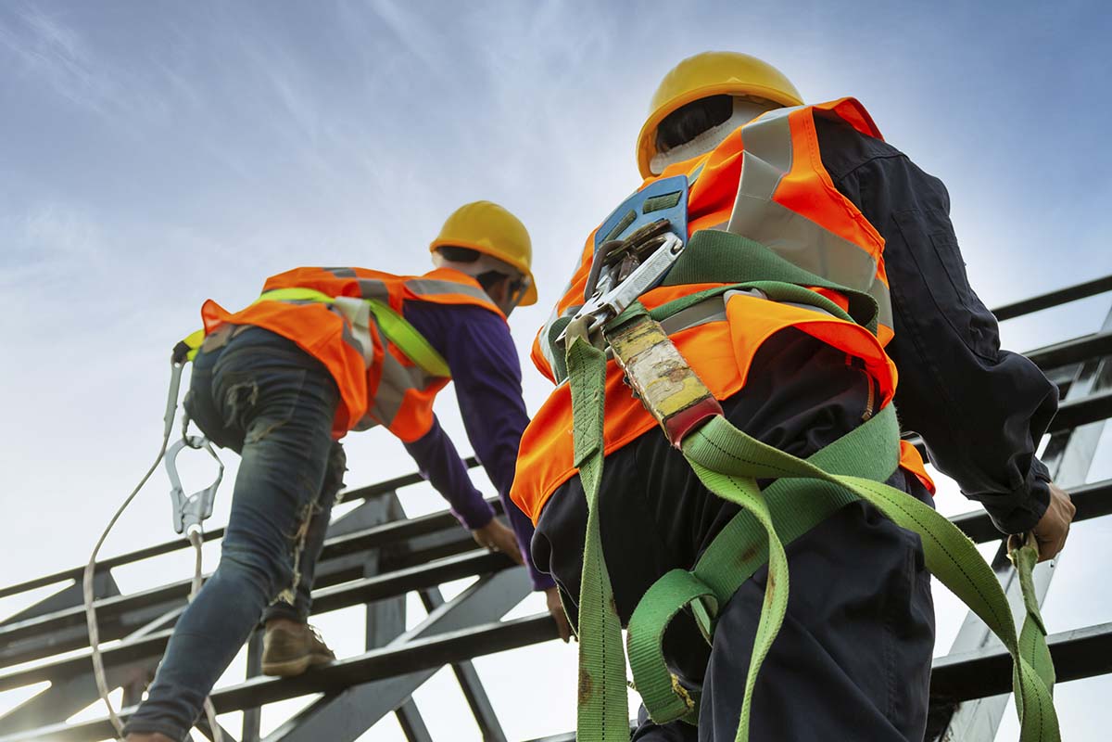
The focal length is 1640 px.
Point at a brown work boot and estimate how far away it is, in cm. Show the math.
Location: (293, 648)
Opposite edges: (262, 647), (332, 651)
Size in the image = √((332 - 262)² + (651 - 647)²) = 70 px
Physical size ≈ 16.2 cm
Depth = focal length × physical size / size in the image = 1640 × 16.2 / 70 = 379.5 cm
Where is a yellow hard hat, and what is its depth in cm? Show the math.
Location: (708, 84)
Opposite edges: (638, 137), (772, 66)
Size in the image = √((772 - 638)² + (137 - 66)²) = 152 px
Physical size ≈ 26.6 cm
Depth = focal length × physical size / size in the image = 1640 × 26.6 / 152 = 287.0 cm
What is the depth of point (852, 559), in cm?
211.7
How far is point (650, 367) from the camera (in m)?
2.22
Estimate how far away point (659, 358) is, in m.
2.23
